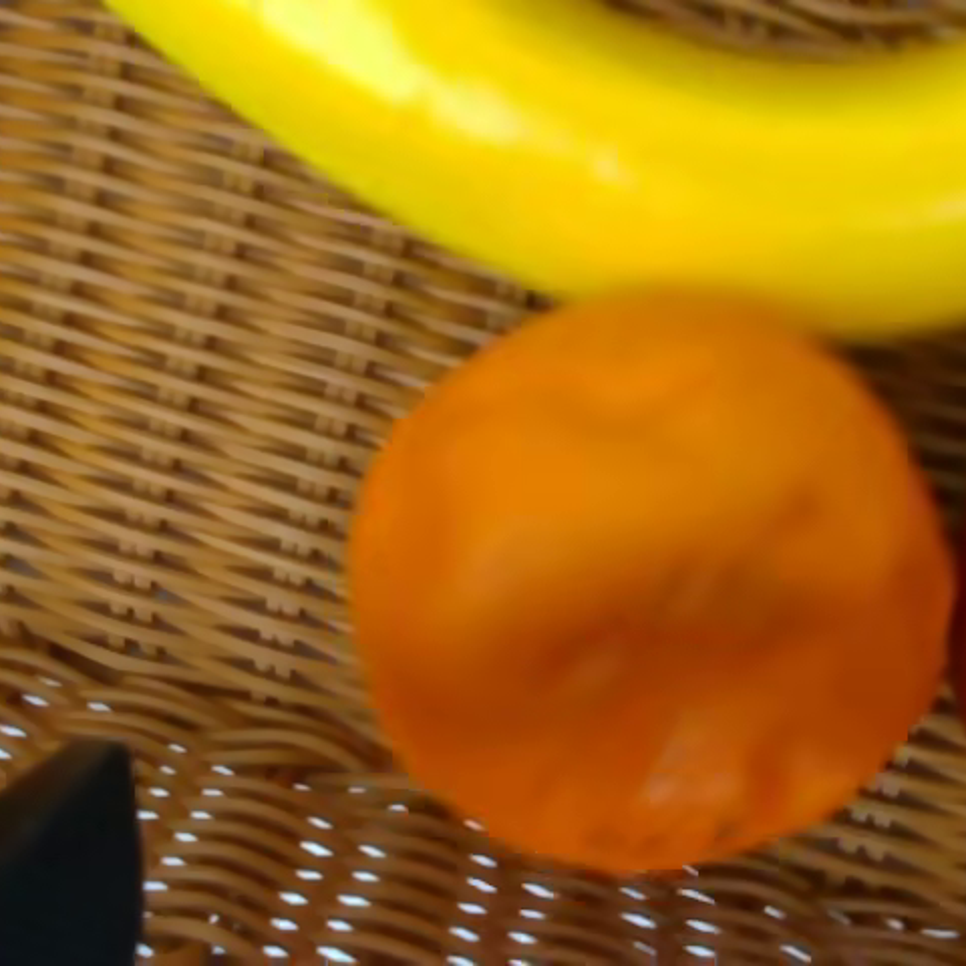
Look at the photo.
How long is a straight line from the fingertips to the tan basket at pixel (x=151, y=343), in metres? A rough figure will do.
0.13
